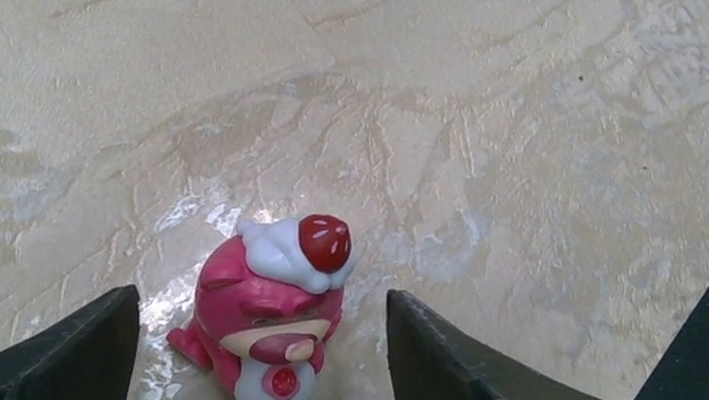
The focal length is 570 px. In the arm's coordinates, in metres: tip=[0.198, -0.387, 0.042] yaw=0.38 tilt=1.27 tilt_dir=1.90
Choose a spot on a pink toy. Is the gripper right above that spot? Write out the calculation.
Pink toy: pixel (269, 296)
Spot straight below the gripper: (261, 306)
Gap right in the image ≈ -0.001 m
Gap up in the image ≈ -0.004 m
Image right, in the arm's axes = (cos(yaw), sin(yaw)) = (cos(0.38), sin(0.38)) = (0.929, 0.371)
Image up, in the arm's axes = (-sin(yaw), cos(yaw)) = (-0.371, 0.929)
Move = gap right × image right + gap up × image up = -0.001 × (0.929, 0.371) + (-0.004) × (-0.371, 0.929) = (0.001, -0.004) m
Goal = tip + move = (0.198, -0.387) + (0.001, -0.004) = (0.199, -0.391) m
Length of the move = √(0.001² + (-0.004)²) = 0.004 m
Lined up (within 0.02 m)? 0.004 < 0.02, so yes
